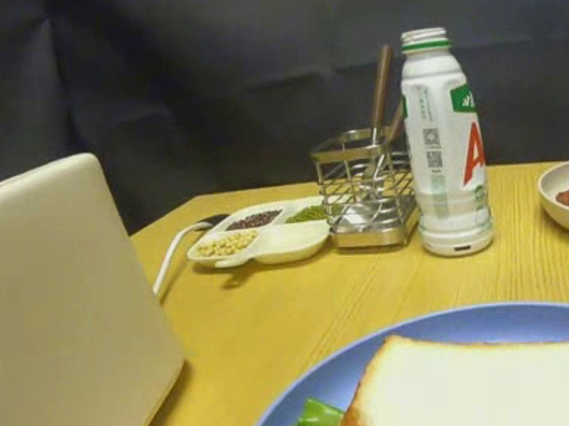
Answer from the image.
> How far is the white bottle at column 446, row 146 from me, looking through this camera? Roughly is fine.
roughly 36 cm
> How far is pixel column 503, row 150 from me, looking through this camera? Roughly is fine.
roughly 67 cm
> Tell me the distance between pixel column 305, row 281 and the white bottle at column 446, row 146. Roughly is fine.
roughly 18 cm
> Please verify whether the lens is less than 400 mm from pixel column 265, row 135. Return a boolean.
false
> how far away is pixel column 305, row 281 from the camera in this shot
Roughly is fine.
roughly 42 cm
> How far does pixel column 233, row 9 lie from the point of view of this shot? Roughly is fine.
roughly 77 cm
